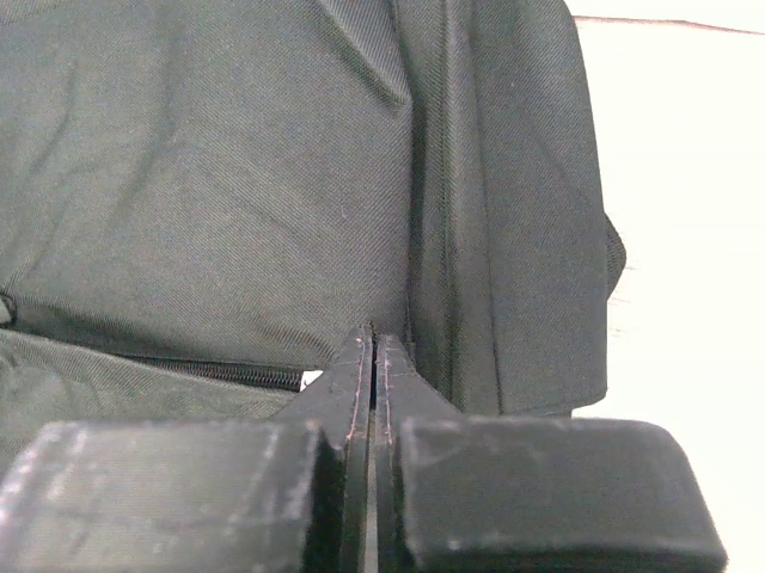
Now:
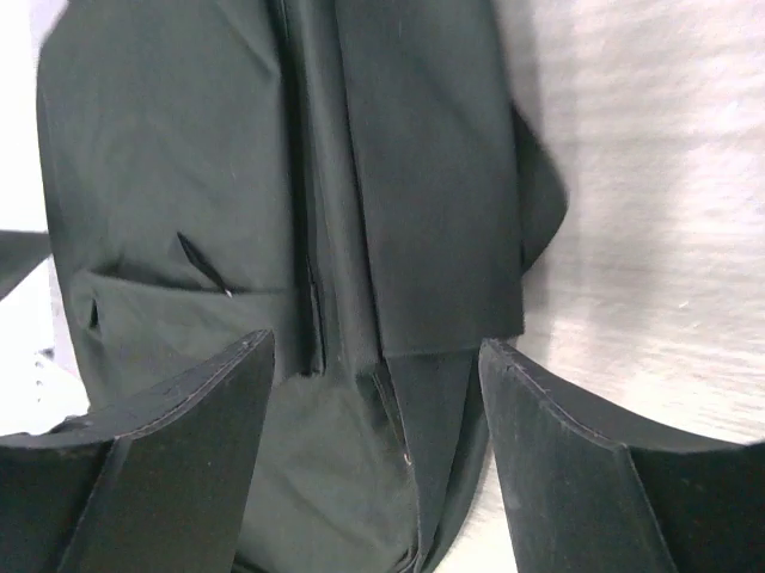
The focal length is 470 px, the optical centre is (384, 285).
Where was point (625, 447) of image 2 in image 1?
on the gripper
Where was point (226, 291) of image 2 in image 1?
moved
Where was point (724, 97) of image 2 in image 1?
out of view
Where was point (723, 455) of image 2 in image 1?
on the gripper
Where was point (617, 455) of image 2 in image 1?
on the gripper
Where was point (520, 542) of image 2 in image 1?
on the gripper
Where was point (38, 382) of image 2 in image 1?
out of view
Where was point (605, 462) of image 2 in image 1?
on the gripper
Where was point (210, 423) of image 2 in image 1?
on the gripper
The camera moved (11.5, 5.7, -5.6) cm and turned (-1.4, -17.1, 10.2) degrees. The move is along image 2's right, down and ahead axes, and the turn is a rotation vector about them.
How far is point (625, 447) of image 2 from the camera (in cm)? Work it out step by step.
Same point in image 1: it moves with the camera, so can't triangulate
Estimated depth ≈ 6.1 cm
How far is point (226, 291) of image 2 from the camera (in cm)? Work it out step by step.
Same point in image 1: it moved, so can't triangulate
Estimated depth ≈ 21.7 cm
